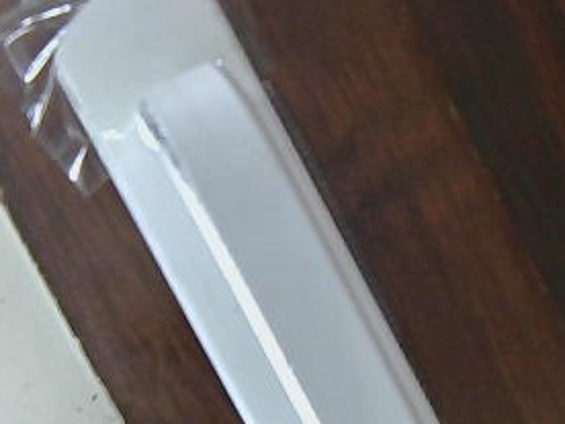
Question: How far apart are the spot at pixel (164, 193) and the spot at pixel (17, 330) in real space, point to point in inches? No need to be exact. Number only.
Answer: 4

Question: Which is nearest the camera out of the spot at pixel (164, 193) and the spot at pixel (428, 263)?
Answer: spot at pixel (164, 193)

Question: Where along the depth axis is the spot at pixel (224, 261), counting from the camera in inches? No need to be exact. Number only.
Answer: 6

